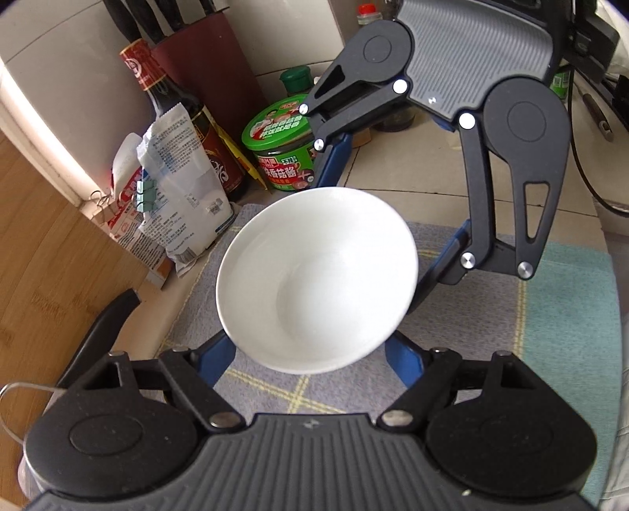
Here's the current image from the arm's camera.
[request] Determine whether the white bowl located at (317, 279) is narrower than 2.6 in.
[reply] No.
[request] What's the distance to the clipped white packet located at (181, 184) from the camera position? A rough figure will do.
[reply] 11 in.
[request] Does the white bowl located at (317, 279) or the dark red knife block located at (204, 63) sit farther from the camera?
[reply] The dark red knife block.
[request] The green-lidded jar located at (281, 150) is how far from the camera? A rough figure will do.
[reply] 12 in.
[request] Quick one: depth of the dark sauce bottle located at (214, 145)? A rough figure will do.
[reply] 12 in.
